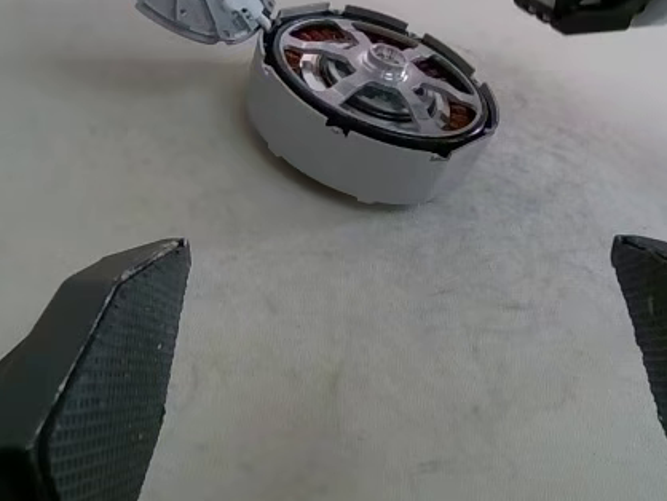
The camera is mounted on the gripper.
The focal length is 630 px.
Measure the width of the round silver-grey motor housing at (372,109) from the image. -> 8.5cm.
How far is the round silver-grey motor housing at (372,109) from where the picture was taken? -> 20.5cm.
